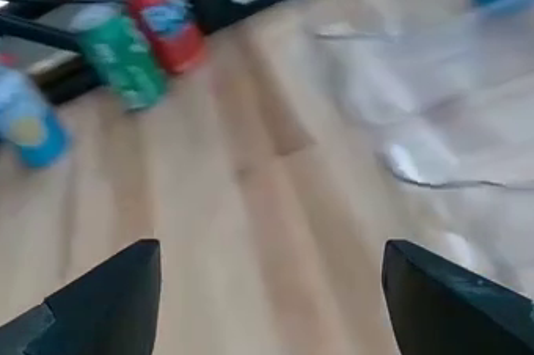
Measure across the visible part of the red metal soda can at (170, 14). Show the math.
True size ≈ 6.4 cm
Edge pixels: (142, 31), (188, 4)
Size in pixels = √((188 - 142)² + (31 - 4)²) = 53 px
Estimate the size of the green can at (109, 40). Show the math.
True size ≈ 13.5 cm
Edge pixels: (86, 6), (154, 103)
Size in pixels = √((154 - 86)² + (103 - 6)²) = 118 px
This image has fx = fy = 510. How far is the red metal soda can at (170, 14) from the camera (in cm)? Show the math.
Depth = focal length · true size / size in pixels = 510 · 6.4 / 53 = 61.6 cm
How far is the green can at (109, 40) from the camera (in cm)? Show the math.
Depth = focal length · true size / size in pixels = 510 · 13.5 / 118 = 58.3 cm
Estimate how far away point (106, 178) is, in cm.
56.7
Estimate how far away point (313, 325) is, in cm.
35.1
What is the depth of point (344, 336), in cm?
33.6
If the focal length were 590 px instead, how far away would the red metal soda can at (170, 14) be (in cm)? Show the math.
Depth = focal length · true size / size in pixels = 590 · 6.4 / 53 = 71.2 cm
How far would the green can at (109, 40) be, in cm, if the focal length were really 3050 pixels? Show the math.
Depth = focal length · true size / size in pixels = 3050 · 13.5 / 118 = 348.9 cm
